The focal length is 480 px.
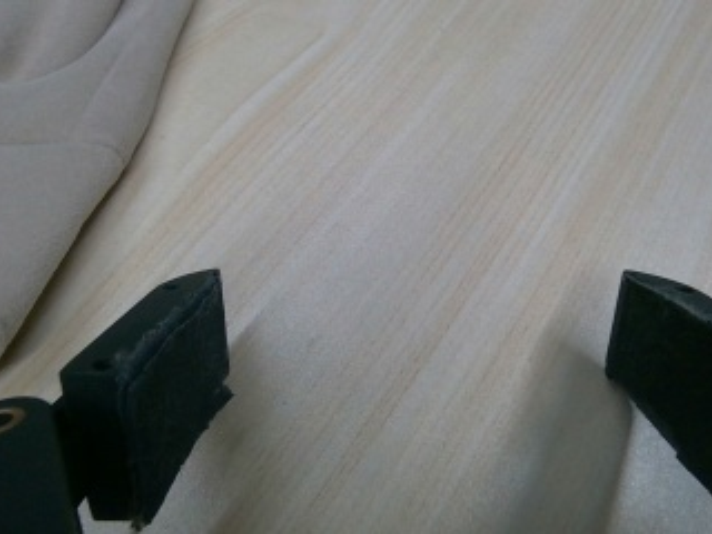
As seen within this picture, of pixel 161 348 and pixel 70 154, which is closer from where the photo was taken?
pixel 161 348

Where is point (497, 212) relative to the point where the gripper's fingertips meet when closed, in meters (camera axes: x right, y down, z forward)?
(0.022, -0.021, 0.008)

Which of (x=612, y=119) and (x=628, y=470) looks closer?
(x=628, y=470)

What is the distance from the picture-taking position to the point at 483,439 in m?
0.097

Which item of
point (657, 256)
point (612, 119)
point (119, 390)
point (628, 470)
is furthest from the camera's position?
point (612, 119)

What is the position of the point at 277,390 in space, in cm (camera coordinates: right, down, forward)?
(-1.7, 2.6, 10.3)

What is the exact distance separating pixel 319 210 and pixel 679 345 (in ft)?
0.271

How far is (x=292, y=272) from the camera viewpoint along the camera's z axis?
0.378 feet

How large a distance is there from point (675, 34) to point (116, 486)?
0.626 feet

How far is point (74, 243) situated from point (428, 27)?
122mm

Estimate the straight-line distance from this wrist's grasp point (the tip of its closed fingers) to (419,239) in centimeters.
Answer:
1.5

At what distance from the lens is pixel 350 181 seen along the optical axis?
0.417ft

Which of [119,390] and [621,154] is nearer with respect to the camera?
[119,390]

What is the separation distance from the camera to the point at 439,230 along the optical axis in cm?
11.9

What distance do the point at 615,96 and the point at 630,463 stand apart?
0.103 meters

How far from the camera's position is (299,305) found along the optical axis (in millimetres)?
111

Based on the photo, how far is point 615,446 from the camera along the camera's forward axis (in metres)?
0.095

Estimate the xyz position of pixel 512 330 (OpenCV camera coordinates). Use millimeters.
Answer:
(35, 14, 107)

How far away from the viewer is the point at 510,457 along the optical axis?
3.73 inches

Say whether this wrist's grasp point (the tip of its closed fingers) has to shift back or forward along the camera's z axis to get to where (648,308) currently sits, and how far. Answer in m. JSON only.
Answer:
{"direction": "back", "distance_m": 0.035}

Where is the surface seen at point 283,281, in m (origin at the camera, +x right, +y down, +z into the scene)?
(-0.017, 0.003, 0.114)

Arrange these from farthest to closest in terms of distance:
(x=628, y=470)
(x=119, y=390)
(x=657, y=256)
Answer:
(x=657, y=256) > (x=628, y=470) > (x=119, y=390)

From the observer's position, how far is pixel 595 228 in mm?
118

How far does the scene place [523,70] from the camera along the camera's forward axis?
0.476 ft

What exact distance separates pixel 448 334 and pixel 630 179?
2.66 inches

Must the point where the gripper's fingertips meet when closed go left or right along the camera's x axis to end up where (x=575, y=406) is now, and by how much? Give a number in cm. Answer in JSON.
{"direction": "right", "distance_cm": 3.1}
